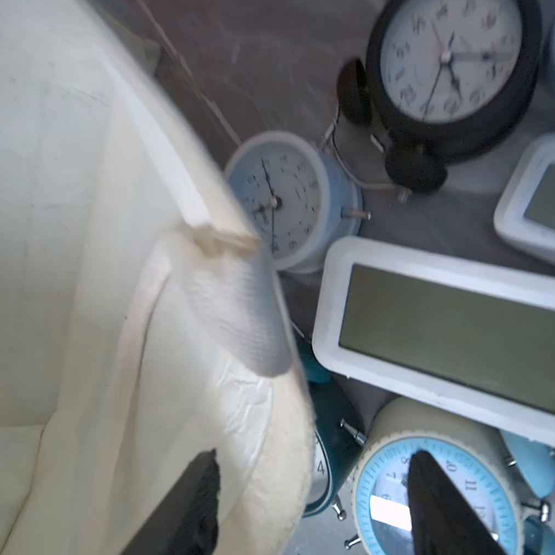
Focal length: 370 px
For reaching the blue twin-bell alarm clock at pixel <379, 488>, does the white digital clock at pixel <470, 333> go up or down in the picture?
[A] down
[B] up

A

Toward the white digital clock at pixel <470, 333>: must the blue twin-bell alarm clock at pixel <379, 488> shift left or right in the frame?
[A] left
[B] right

B

